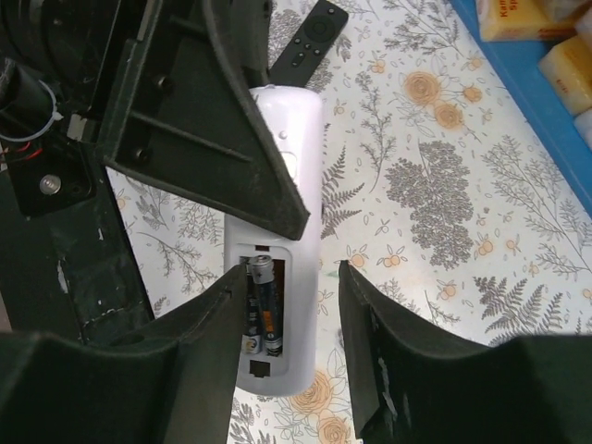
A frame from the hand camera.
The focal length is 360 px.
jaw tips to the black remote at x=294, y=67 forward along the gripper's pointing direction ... 11.1 in
